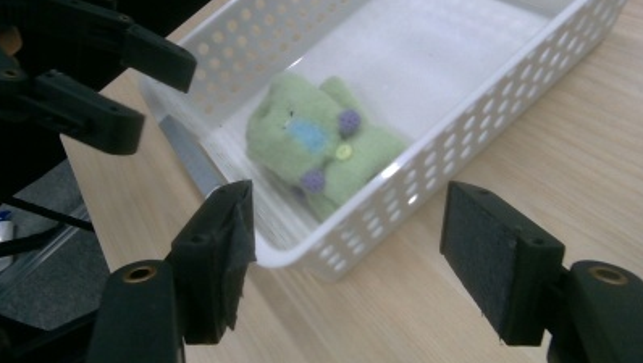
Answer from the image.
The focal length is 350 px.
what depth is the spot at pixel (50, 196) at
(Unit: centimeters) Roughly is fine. Roughly 145 cm.
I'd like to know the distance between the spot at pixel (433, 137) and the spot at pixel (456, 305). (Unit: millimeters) Roughly 102 mm.
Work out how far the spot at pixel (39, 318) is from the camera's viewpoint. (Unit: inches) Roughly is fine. Roughly 46 in.
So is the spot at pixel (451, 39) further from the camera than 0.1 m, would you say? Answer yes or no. Yes.
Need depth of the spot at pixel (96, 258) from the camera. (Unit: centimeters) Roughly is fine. Roughly 121 cm.
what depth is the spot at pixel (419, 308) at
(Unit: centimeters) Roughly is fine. Roughly 21 cm.
